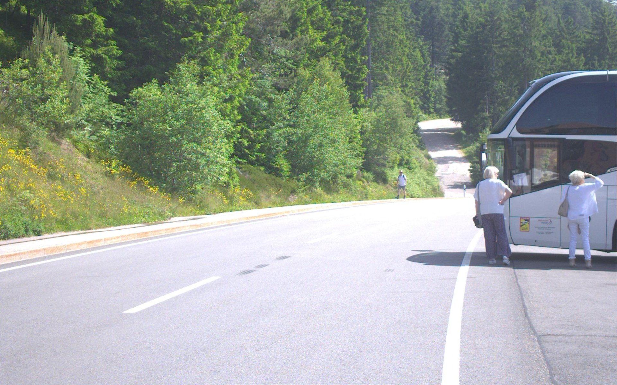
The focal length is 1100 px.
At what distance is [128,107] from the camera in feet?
135

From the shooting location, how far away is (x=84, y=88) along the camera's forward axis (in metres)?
35.5

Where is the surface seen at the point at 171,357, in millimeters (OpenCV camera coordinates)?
(-1097, 1363, 8939)

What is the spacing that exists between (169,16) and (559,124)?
29326mm

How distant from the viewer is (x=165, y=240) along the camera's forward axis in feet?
78.2

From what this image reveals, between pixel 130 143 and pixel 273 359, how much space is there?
3355 cm

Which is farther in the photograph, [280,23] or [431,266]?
[280,23]

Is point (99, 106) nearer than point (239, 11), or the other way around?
point (99, 106)

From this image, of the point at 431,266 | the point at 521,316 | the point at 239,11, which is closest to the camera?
the point at 521,316

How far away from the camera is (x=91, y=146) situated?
3735 cm

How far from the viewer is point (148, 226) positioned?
27457mm

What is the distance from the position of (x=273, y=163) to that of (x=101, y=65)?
14784 mm

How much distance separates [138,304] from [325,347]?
3457mm

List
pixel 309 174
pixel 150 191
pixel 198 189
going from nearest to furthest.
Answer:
pixel 150 191 < pixel 198 189 < pixel 309 174

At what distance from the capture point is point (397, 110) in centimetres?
7859

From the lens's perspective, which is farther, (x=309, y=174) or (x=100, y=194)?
(x=309, y=174)

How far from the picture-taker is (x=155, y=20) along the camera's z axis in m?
46.4

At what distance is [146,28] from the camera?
1803 inches

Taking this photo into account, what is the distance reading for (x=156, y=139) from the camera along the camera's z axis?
38349mm

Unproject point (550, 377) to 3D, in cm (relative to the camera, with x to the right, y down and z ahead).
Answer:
(186, 143, 840)

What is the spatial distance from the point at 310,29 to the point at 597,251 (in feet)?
165

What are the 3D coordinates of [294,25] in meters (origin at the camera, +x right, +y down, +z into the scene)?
(-0.62, -8.70, 59.10)

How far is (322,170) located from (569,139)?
40193 mm
